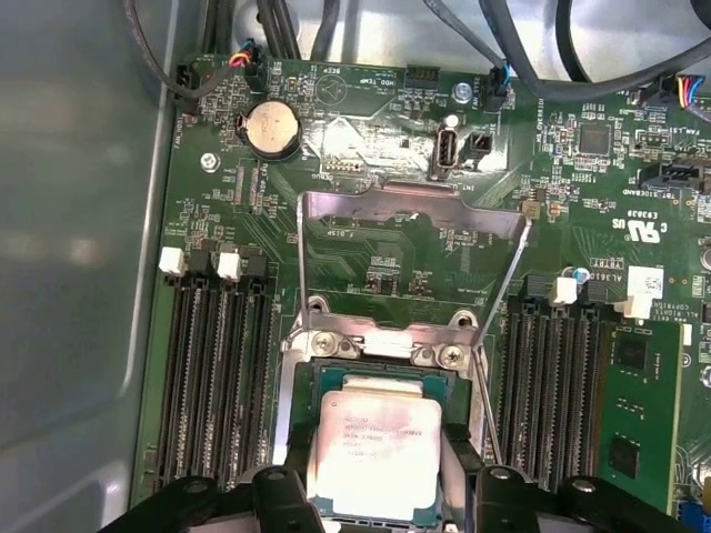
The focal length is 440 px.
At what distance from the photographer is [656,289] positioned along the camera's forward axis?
6.41 inches

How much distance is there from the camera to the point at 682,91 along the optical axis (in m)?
0.149

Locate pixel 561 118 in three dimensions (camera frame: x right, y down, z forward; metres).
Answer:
(0.080, -0.059, 0.168)

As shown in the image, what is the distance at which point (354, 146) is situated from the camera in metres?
0.169

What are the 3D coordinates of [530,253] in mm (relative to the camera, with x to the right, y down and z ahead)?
(67, -7, 165)

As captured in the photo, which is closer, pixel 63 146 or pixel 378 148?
pixel 63 146

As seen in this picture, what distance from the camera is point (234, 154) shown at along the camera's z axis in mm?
170

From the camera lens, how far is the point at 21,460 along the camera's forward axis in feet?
0.369

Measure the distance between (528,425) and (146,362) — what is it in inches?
5.67

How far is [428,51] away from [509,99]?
4.2cm

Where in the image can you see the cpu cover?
(411, 209)

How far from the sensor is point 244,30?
7.43 inches

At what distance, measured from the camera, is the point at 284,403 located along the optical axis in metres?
0.163

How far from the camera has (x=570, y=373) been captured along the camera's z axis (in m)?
0.159

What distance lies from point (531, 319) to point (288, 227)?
96 mm

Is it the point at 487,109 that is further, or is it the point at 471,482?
the point at 487,109

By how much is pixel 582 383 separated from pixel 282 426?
110 millimetres

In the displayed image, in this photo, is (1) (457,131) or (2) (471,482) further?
(1) (457,131)
